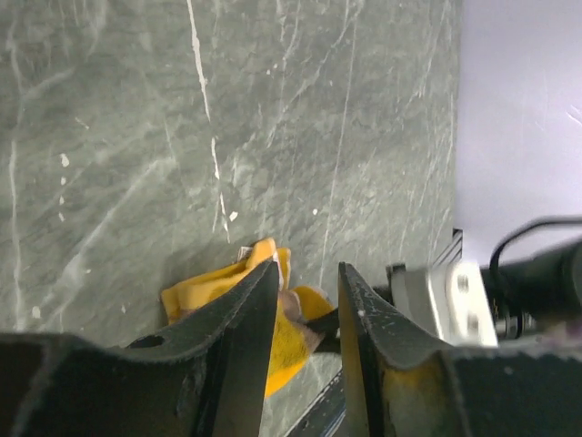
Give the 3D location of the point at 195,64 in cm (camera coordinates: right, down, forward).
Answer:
(-6.5, -10.5, 27.2)

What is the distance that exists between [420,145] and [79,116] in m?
0.505

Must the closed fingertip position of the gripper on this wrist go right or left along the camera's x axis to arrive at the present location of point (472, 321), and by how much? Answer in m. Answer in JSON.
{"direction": "right", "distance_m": 0.080}

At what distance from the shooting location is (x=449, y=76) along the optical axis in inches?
26.27

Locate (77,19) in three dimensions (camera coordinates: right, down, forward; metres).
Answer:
(-0.111, -0.104, 0.214)

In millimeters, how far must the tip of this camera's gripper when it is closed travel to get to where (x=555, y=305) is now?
150

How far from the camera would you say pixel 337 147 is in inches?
16.60

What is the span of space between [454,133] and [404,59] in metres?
0.273

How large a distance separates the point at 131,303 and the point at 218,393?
0.714ft

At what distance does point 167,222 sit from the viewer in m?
0.273

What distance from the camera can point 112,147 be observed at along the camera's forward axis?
0.238 m

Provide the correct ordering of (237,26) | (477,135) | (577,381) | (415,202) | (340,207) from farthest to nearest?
(477,135), (415,202), (340,207), (237,26), (577,381)

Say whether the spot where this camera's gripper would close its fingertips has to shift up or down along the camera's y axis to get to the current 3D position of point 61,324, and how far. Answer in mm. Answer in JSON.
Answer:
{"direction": "down", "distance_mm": 41}

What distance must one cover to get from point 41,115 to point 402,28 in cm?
44.5

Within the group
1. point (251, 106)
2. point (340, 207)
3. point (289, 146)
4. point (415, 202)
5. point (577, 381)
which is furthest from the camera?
point (415, 202)

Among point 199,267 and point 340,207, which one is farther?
point 340,207

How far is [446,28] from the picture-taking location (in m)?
0.624

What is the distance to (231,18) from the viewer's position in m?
0.290

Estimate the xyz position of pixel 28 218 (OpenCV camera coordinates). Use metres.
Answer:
(-0.133, 0.000, 0.210)

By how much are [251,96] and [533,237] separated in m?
0.711

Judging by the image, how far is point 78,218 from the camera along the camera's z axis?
229mm

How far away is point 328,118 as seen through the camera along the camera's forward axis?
40.2cm

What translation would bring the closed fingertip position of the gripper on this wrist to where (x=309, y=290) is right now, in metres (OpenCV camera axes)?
(0.011, 0.047, 0.204)

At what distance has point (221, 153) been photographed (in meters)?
0.301

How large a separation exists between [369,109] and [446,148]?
12.17 inches

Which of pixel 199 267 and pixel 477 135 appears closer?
pixel 199 267

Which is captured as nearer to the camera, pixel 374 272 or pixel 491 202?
pixel 374 272
